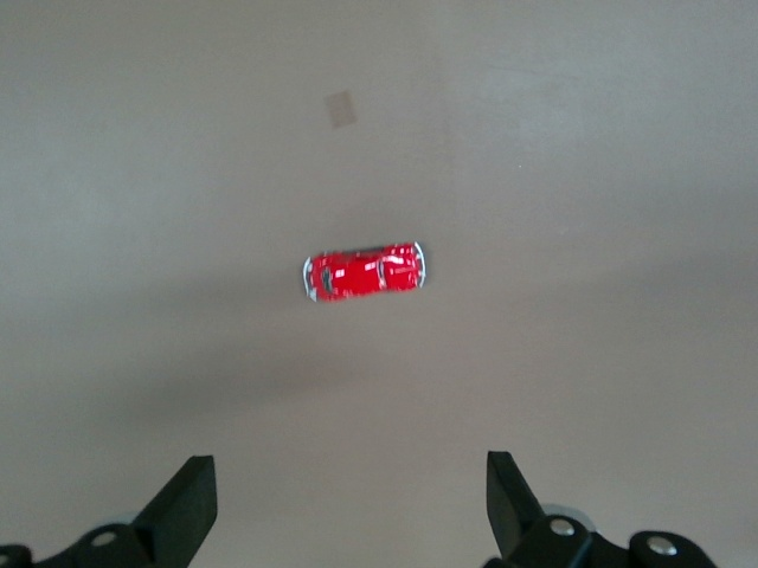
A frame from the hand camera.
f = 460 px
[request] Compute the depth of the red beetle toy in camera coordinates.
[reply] 43 centimetres.
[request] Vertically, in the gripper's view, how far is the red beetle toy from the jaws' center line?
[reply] 6 centimetres up.
